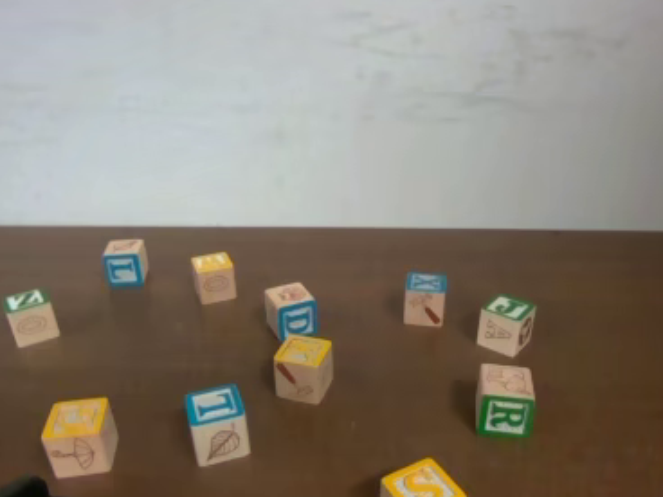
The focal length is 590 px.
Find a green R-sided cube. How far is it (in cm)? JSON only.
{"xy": [503, 409], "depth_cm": 33.7}
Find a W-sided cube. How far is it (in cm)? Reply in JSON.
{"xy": [215, 411], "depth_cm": 31.9}
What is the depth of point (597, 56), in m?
0.525
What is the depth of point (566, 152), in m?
0.570
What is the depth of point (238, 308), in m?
0.480
